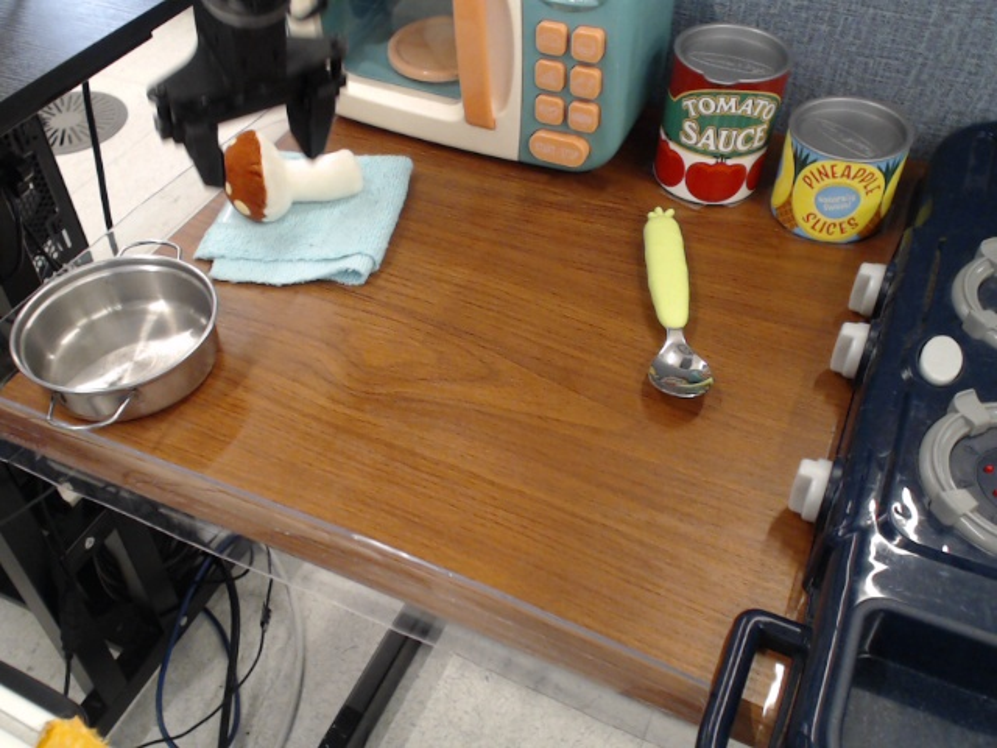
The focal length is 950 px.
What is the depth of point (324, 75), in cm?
49.1
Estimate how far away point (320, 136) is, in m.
0.515
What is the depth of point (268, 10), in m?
0.423
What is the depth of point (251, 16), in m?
0.423
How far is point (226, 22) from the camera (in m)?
0.421
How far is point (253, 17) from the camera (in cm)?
42.3
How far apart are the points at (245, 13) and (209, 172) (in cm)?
9.7
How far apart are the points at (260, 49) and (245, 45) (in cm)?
0.9
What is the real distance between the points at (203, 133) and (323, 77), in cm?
7.0
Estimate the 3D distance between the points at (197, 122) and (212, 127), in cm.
0.8
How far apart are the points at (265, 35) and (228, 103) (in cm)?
5.2
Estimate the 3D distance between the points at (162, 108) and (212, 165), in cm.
4.2
